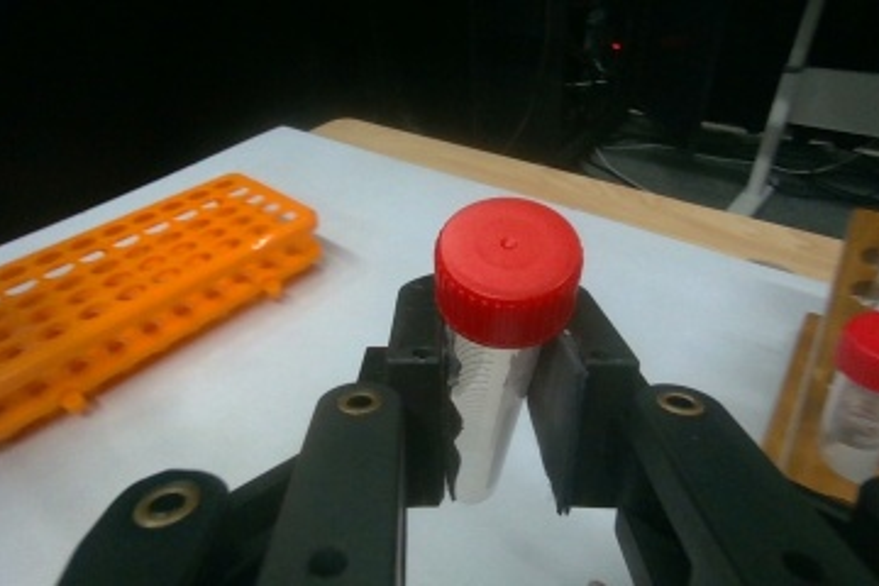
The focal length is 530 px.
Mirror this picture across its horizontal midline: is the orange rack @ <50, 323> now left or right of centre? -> left
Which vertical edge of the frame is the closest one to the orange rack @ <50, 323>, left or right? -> left
